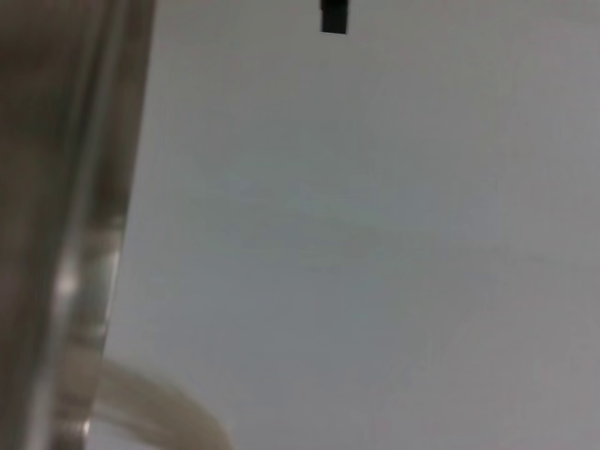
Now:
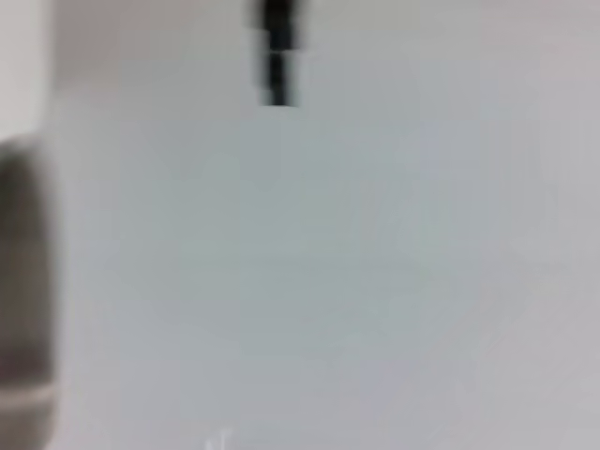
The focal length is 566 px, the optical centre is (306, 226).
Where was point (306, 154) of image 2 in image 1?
[363, 112]
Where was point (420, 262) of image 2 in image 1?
[457, 236]
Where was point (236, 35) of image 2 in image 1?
out of view
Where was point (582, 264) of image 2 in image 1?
out of view
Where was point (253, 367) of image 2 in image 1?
[277, 310]
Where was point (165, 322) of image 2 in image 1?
[201, 251]
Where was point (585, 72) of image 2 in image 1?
out of view
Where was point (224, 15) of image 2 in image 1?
out of view
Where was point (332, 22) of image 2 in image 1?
out of view
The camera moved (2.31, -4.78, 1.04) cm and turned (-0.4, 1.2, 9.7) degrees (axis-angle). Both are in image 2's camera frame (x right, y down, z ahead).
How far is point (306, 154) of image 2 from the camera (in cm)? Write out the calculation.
Same point in image 1: (363, 112)
Lens distortion: small
With the camera's turn undone = (363, 112) rotated by (0.4, -1.2, -9.7) degrees = (331, 101)
Disparity in y = 101 - 154 = -53 px
Pixels from centre = 101 - 226 = -125 px
Depth = (focal length * move down - pixels from centre * move ahead) / disparity = (566 * (-4.78) - (-125) * 1.04) / (-53) = (-2705.48 - (-130)) / (-53) = -2575.48 / (-53) = 48.6 cm
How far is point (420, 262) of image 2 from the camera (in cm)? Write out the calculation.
Same point in image 1: (457, 236)
Lens distortion: small
With the camera's turn undone = (457, 236) rotated by (0.4, -1.2, -9.7) degrees = (444, 208)
Disparity in y = 208 - 262 = -54 px
Pixels from centre = 208 - 226 = -18 px
Depth = (focal length * move down - pixels from centre * move ahead) / disparity = (566 * (-4.78) - (-18) * 1.04) / (-54) = (-2705.48 - (-18.72)) / (-54) = -2686.76 / (-54) = 49.8 cm
